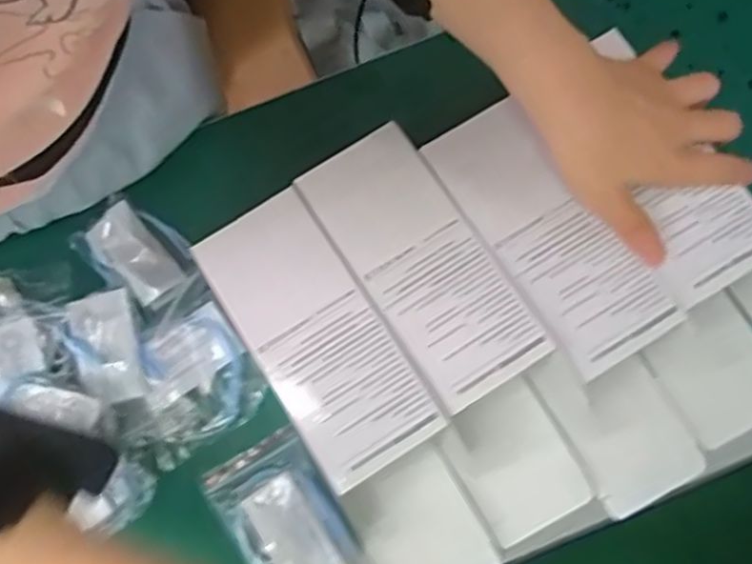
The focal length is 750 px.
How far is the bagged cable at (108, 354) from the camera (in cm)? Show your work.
Edges: (89, 294), (126, 402)
Physical span ≈ 7.3 cm
Span in pixels = sqrt((126 - 89)^2 + (402 - 294)^2) = 114 px
Depth = focal length * physical span / span in pixels = 750 * 7.3 / 114 = 48.0 cm
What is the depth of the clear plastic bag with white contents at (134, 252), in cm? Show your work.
Edges: (106, 205), (184, 285)
Physical span ≈ 7.4 cm
Span in pixels = sqrt((184 - 106)^2 + (285 - 205)^2) = 112 px
Depth = focal length * physical span / span in pixels = 750 * 7.4 / 112 = 49.6 cm
